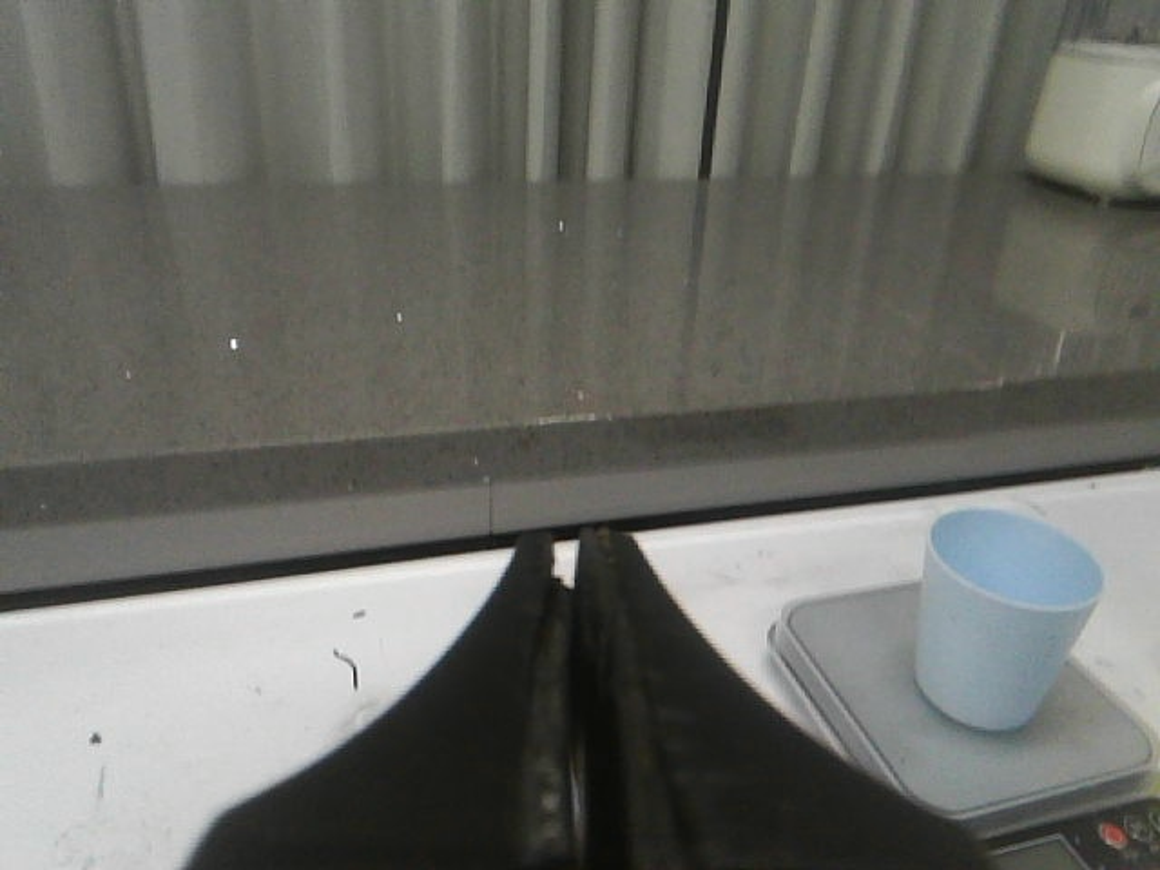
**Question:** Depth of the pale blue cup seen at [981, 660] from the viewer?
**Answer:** 40.3 centimeters

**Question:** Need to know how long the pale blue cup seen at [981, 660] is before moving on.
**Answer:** 10.3 centimeters

